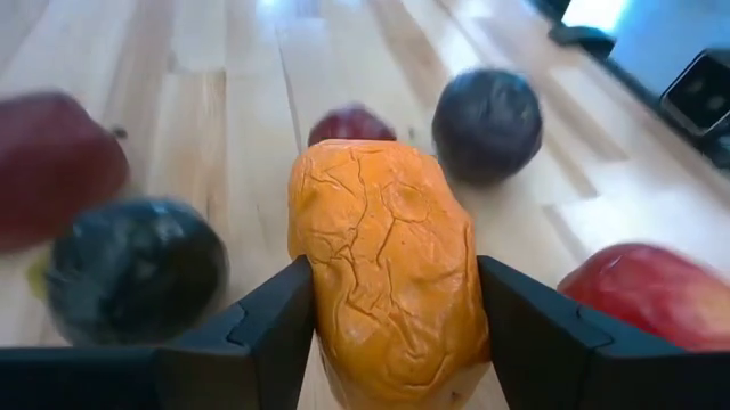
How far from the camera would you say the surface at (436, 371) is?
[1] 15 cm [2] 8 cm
[2]
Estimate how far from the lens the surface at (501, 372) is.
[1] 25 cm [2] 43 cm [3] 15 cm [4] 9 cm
[4]
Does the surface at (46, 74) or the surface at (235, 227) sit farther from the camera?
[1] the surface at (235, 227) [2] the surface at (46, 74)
[2]
